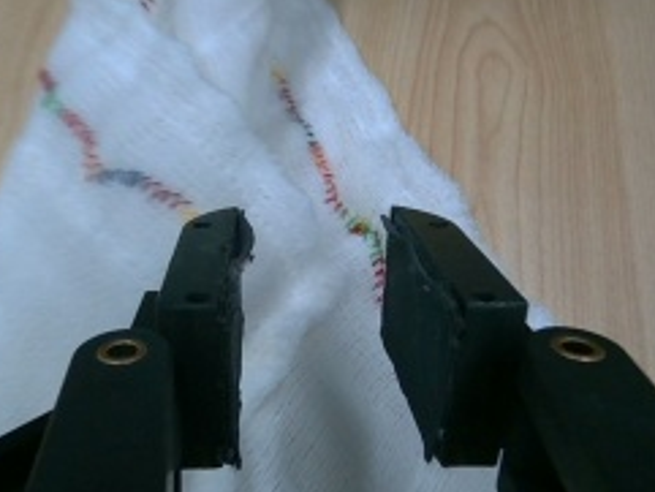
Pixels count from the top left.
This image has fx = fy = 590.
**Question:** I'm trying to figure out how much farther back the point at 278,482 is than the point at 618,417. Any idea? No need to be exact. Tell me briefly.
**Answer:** Depth difference is 2 inches.

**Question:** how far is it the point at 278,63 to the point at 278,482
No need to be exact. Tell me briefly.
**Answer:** Estimated: 5 inches.

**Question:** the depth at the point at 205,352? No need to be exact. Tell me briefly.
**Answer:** The depth is 3 inches.

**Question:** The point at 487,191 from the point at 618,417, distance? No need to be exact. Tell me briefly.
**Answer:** About 4 inches apart.

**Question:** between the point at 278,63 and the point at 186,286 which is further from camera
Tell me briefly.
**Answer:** The point at 278,63, by depth.

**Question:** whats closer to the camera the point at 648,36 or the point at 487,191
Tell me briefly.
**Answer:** The point at 487,191, by the look of it.

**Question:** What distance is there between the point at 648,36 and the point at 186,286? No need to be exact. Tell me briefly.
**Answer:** roughly 7 inches

